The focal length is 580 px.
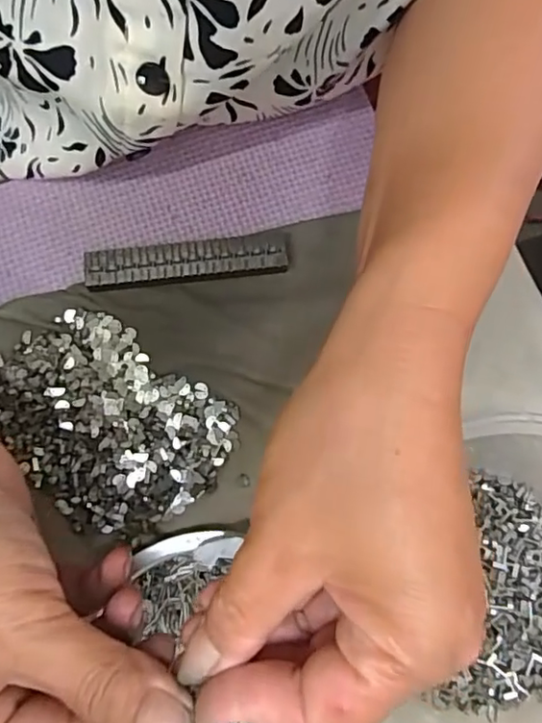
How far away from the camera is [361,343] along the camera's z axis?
150 millimetres

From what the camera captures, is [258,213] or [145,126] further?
[258,213]

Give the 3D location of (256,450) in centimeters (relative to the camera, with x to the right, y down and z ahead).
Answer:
(-0.7, 4.2, 27.3)

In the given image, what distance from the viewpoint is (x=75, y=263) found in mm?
294

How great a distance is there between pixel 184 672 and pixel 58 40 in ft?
0.712

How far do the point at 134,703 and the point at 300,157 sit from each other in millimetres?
257

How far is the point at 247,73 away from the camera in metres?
0.216

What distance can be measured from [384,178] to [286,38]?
0.065 m

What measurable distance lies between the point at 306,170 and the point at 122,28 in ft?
0.405

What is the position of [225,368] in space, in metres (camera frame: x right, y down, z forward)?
(-0.022, 0.004, 0.282)

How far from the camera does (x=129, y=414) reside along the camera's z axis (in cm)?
27.2

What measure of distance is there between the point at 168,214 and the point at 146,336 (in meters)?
0.066

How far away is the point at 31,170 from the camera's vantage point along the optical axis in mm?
284

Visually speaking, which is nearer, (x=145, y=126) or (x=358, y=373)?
(x=358, y=373)

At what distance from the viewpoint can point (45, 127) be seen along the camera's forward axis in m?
0.275

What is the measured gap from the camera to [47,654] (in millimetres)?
154

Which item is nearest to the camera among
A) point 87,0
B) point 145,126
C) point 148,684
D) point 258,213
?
point 148,684

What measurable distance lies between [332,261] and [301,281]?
19 millimetres

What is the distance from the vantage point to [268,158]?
30.7cm

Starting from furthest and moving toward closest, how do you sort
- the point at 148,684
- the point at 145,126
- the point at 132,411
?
the point at 132,411
the point at 145,126
the point at 148,684

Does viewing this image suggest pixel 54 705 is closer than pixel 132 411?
Yes

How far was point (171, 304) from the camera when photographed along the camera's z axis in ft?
0.945

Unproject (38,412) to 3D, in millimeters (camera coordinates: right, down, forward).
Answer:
(-108, 24, 268)
